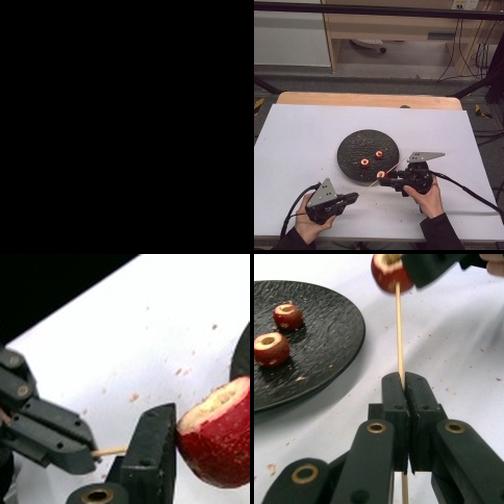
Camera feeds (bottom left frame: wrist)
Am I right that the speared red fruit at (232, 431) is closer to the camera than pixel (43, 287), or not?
Yep.
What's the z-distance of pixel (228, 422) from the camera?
8.3 centimeters.
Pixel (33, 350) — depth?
49.2 centimeters.
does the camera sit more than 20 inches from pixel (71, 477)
Nope.
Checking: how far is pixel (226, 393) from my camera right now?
8.8 centimeters.
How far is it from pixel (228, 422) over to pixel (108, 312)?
37.9 centimeters.
